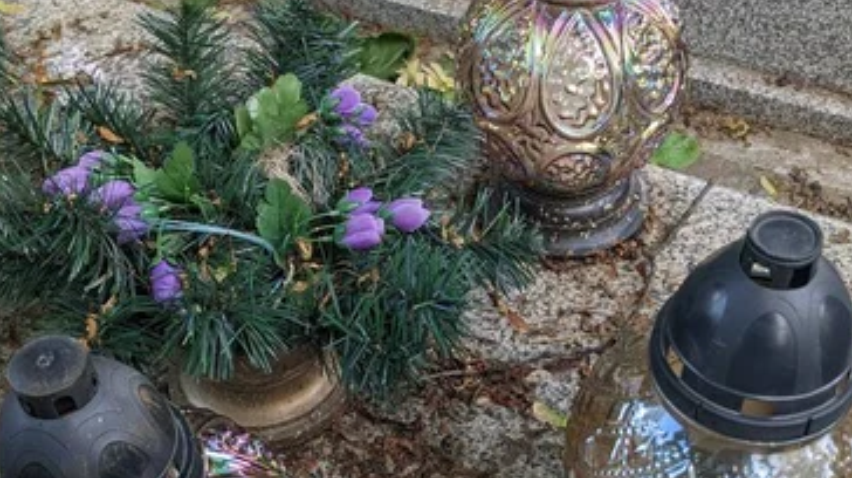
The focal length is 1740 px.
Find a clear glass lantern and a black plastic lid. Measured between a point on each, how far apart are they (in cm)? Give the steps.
Clear glass lantern: at (731, 465), depth ≈ 85.1 cm
Black plastic lid: at (761, 338), depth ≈ 79.6 cm
Gap in the image plane ≈ 6.1 cm
Depth gap = 85.1 - 79.6 = 5.5 cm
Straight-line distance = sqrt(gap in the image plane^2 + depth gap^2) = sqrt(6.1^2 + 5.5^2) = 8.2 cm
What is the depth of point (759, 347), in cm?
79.7
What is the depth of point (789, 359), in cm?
79.8
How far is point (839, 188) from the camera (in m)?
1.814
